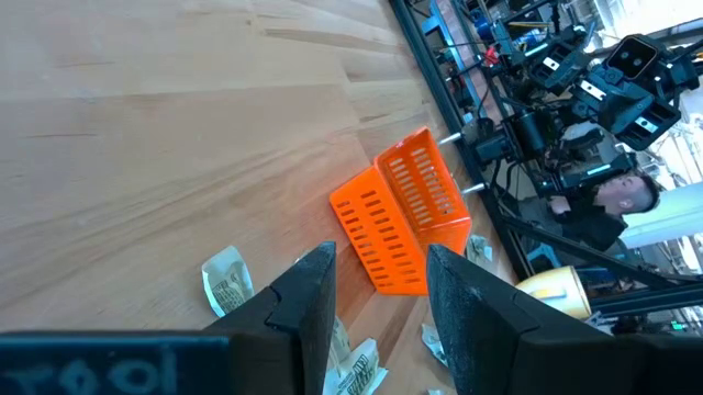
**Question:** Estimate depth: the spot at pixel (669, 60). (in meters) Format: JSON
**Answer:** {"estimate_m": 0.444}

**Question:** Is the camera closer to the spot at pixel (59, 142) than to the spot at pixel (405, 41)? Format: JSON
**Answer:** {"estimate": true}

**Question:** Can you see whether the spot at pixel (401, 98) or the spot at pixel (300, 52) is farther from the camera? Format: JSON
**Answer:** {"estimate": "spot at pixel (401, 98)"}

**Question:** distance camera the spot at pixel (64, 326)
(in meters) Format: JSON
**Answer:** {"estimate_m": 0.123}

**Question:** Check: the spot at pixel (230, 286) nearer than 0.31 meters to camera? Format: JSON
**Answer:** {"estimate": true}

**Question:** From the spot at pixel (64, 326), how far is the spot at pixel (669, 60)? (in meters) Format: JSON
**Answer:** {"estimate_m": 0.633}

